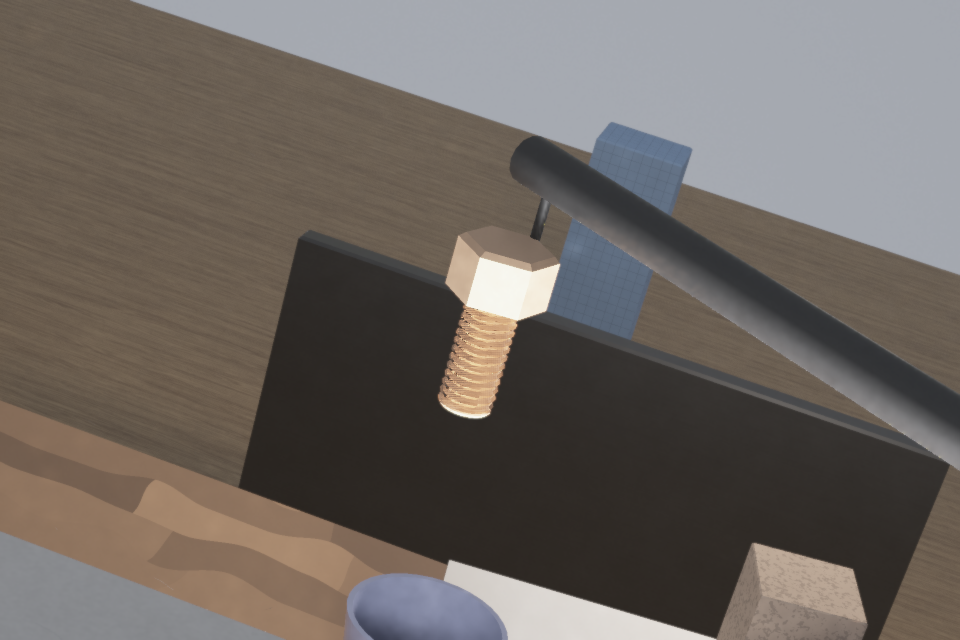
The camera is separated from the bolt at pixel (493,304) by 36.0 cm.
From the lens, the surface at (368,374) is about 236.6 cm away.
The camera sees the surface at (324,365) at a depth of 237.8 cm.
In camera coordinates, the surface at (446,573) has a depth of 108.7 cm.
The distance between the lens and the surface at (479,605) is 91.1 cm.
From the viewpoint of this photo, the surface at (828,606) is 101.9 cm away.
